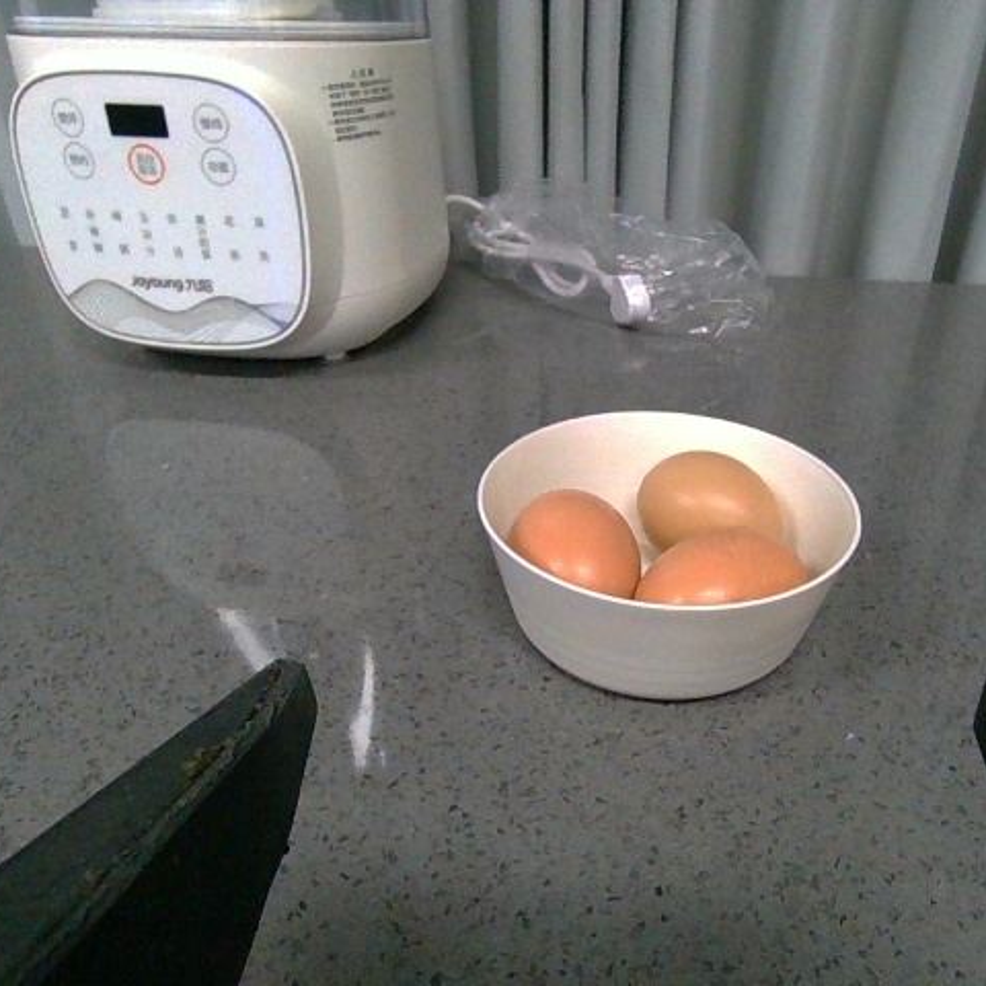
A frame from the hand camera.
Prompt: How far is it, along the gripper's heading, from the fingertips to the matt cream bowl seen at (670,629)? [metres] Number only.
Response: 0.095

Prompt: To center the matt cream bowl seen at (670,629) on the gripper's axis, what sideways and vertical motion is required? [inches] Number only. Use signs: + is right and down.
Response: [0.8, 2.7]

